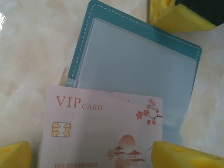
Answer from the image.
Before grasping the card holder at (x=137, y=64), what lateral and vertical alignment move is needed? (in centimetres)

Right 3.5 cm and up 3.3 cm.

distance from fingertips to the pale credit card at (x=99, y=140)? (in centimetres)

1.6 cm.

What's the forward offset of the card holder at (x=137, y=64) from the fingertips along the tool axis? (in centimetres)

5.2 cm.

